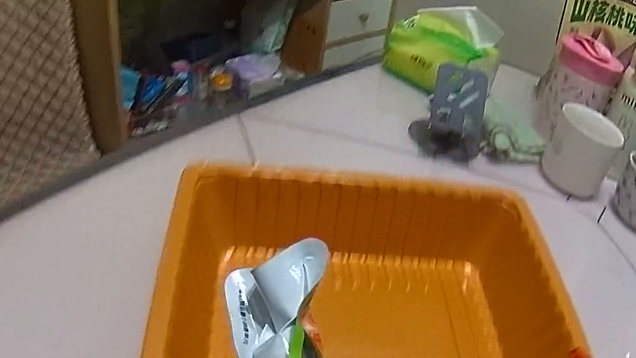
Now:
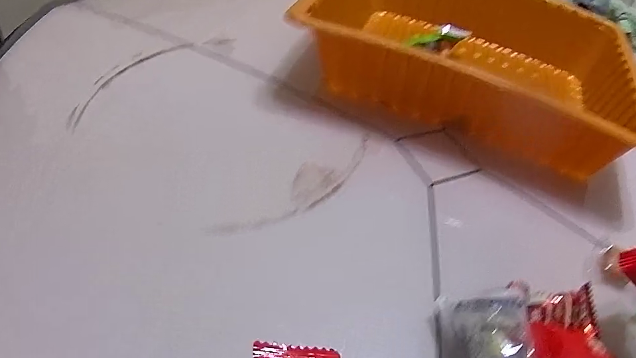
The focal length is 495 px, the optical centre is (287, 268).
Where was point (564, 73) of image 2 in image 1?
[458, 265]
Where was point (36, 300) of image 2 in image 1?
out of view
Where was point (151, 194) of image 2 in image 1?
out of view
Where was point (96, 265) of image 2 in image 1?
out of view
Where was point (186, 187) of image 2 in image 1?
out of view
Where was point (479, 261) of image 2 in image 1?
out of view
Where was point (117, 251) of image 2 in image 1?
out of view
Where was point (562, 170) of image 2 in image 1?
out of view
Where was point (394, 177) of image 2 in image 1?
out of view
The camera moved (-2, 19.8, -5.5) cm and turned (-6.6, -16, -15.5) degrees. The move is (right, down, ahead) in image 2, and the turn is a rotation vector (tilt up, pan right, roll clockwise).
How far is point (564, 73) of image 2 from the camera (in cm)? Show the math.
Match in image 1: (458, 265)
Lens distortion: too large to triangulate
Depth by eye ~ 40.4 cm
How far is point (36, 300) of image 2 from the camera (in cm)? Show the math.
Match in image 1: out of view, so can't triangulate
Depth by eye ~ 24.6 cm
